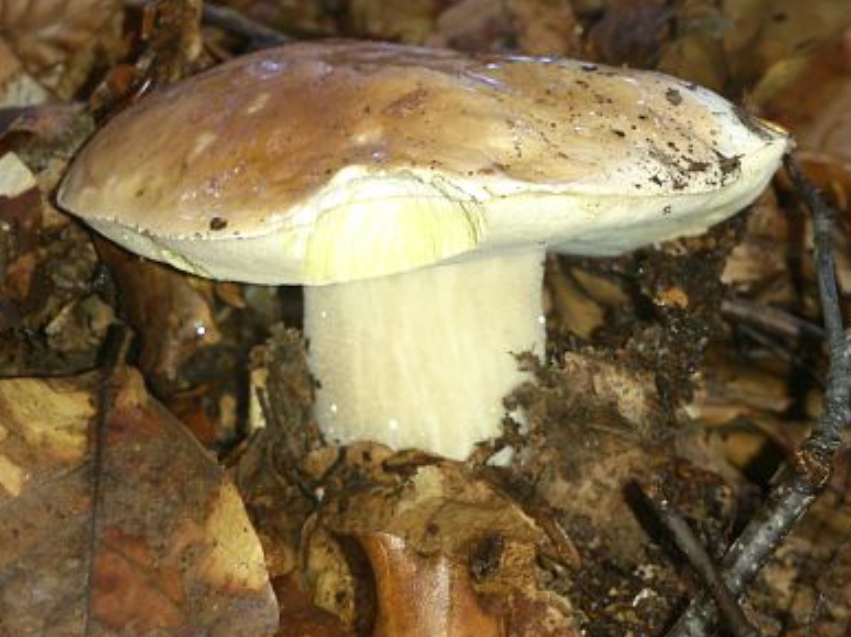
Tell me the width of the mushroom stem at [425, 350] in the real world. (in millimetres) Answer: The mushroom stem at [425, 350]: about 41 mm.
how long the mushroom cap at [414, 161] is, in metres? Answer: Probably 0.107 m.
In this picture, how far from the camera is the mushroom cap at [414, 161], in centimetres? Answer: Estimated at 17.2 cm.
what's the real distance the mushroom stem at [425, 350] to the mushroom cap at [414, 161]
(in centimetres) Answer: Straight line: 5.0 cm.
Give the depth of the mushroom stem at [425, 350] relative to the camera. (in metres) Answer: That's 0.211 m.
